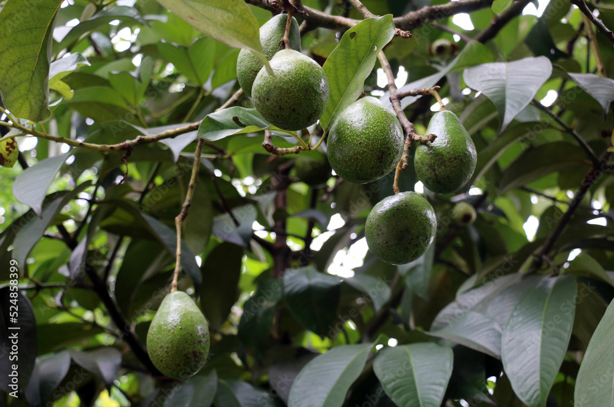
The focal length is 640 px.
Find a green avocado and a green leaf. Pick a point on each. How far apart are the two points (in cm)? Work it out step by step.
Green avocado: pixel (178, 337), depth ≈ 76.3 cm
Green leaf: pixel (354, 63), depth ≈ 75.2 cm
Gap across the image ≈ 38.8 cm
Depth gap = 76.3 - 75.2 = 1.1 cm
Straight-line distance = √(gap across the image² + depth gap²) = √(38.8² + 1.1²) = 38.8 cm
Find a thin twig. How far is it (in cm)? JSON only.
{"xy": [185, 212], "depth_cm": 85.9}
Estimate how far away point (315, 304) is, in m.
1.123
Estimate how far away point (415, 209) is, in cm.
74.1
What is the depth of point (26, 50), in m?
0.751
